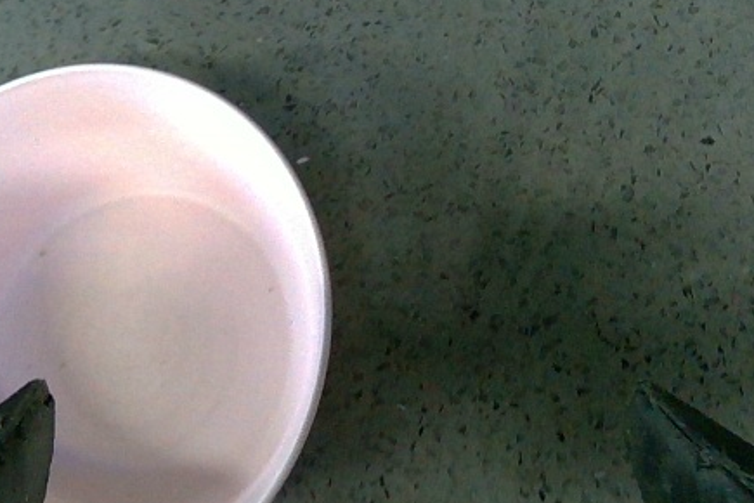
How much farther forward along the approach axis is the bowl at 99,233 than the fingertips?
around 9.8 cm
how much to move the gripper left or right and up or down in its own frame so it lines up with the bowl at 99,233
left: 6.1 cm, then down: 2.7 cm
